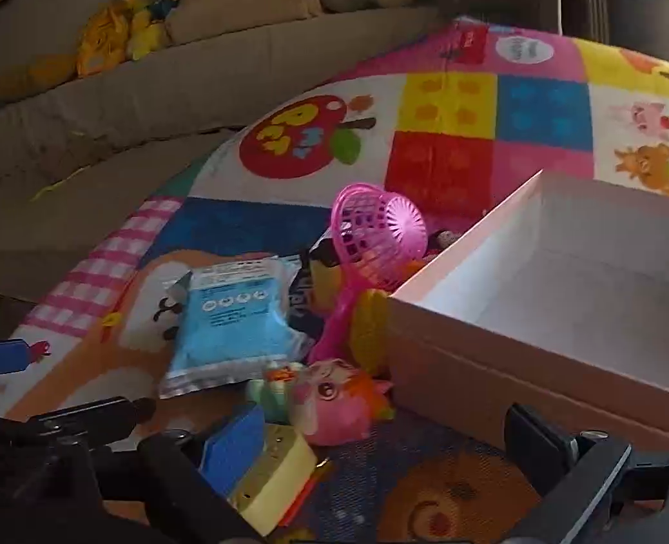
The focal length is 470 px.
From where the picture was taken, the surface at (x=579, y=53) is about 48 centimetres away.
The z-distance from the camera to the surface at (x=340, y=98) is 51 centimetres.
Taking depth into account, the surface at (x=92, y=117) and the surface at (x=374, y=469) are 159 centimetres apart.
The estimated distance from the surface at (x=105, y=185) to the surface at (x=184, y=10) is 58 centimetres.
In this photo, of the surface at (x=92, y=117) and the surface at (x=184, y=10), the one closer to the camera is the surface at (x=184, y=10).
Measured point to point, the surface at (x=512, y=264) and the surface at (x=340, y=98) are 29 centimetres apart.
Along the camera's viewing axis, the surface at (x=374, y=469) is 22 centimetres out.
